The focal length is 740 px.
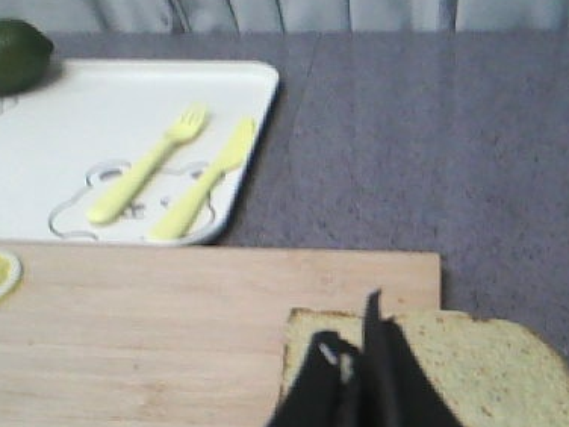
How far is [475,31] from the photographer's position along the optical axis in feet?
2.404

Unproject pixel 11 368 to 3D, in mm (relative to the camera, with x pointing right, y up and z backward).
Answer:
(-143, -81, -413)

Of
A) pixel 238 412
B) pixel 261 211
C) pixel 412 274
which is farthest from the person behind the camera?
pixel 261 211

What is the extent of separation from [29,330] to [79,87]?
323mm

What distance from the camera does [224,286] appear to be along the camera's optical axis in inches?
17.50

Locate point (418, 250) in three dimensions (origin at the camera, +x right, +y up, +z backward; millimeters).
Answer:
(87, -24, -477)

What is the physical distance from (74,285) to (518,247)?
27.5 centimetres

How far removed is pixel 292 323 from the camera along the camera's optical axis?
1.290 feet

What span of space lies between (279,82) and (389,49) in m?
0.122

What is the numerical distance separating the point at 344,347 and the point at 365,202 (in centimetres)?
41.9

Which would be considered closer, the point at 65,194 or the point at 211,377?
the point at 211,377

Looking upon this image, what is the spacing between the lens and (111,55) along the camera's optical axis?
76.1 cm

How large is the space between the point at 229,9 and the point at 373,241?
38.7 cm

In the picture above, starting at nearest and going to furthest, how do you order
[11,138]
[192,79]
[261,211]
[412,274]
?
1. [412,274]
2. [261,211]
3. [11,138]
4. [192,79]

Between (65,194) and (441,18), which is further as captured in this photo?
(441,18)

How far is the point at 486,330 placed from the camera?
37.5 cm

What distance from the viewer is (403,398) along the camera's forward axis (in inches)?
3.53

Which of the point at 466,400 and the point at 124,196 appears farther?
the point at 124,196

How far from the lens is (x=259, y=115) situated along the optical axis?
617 millimetres

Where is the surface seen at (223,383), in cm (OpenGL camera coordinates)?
(-3.1, -8.7, -38.9)

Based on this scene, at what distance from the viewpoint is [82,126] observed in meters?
0.636

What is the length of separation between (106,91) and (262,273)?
31.2 centimetres

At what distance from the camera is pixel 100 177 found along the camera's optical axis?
57.1 cm
